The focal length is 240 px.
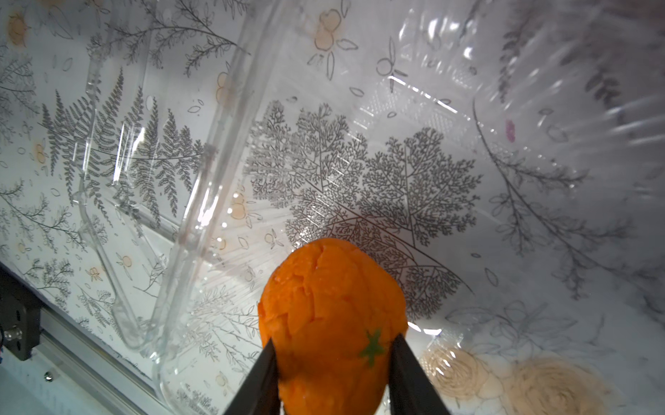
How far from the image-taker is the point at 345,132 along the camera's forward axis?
116 mm

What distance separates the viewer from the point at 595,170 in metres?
0.09

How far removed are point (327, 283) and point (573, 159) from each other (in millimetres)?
104

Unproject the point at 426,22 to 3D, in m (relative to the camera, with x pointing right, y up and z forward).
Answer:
(0.039, 0.071, 0.100)

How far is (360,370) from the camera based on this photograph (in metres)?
0.08

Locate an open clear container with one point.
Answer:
(412,117)

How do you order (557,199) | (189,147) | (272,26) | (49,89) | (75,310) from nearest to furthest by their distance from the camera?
(557,199), (272,26), (189,147), (49,89), (75,310)

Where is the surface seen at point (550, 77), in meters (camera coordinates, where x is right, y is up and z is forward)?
(0.082, 0.046, 0.091)

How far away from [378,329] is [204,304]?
0.427 feet

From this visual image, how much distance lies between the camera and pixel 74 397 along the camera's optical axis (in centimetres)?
22.6

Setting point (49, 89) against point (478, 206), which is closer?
point (478, 206)

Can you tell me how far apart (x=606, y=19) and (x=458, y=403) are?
16.1 centimetres

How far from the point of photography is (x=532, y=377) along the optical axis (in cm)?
10.8

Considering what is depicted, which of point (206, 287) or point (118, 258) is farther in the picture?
point (118, 258)

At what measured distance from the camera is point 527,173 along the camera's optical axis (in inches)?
3.86

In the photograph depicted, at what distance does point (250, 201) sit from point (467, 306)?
123 millimetres

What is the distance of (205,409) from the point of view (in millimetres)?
176

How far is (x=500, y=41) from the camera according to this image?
0.309ft
